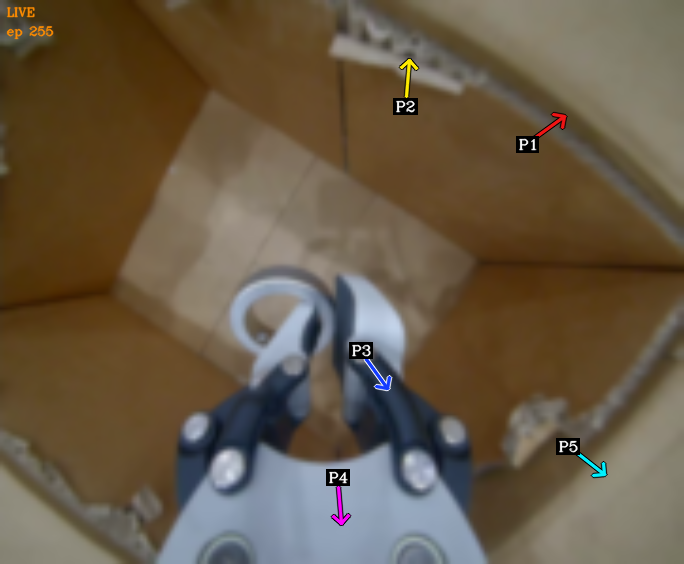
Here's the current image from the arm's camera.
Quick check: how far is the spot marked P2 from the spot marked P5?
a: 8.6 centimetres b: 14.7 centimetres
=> b
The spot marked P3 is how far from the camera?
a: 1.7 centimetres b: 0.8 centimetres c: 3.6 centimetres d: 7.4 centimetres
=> d
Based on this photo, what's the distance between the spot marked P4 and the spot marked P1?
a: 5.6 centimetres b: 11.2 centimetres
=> b
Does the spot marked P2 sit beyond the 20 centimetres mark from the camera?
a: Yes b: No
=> b
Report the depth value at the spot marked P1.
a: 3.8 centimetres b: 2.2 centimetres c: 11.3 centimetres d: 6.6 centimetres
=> d
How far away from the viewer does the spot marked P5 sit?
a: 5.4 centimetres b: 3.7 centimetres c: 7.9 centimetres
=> c
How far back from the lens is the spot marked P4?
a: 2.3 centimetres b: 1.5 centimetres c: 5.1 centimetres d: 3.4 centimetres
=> c
